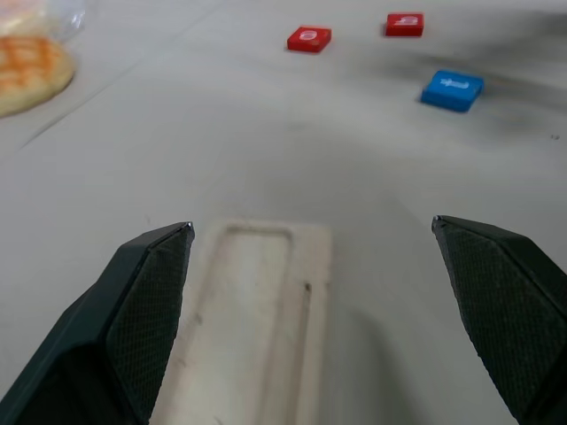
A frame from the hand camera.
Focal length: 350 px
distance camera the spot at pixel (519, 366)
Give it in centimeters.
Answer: 6.6 centimeters
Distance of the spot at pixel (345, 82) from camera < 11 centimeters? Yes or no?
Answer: No
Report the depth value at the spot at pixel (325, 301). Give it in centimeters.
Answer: 14.2 centimeters
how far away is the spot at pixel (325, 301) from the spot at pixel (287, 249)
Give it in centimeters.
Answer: 3.1 centimeters
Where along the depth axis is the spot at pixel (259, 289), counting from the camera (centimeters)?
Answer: 15.0 centimeters
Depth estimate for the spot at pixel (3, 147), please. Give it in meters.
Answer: 0.254 meters
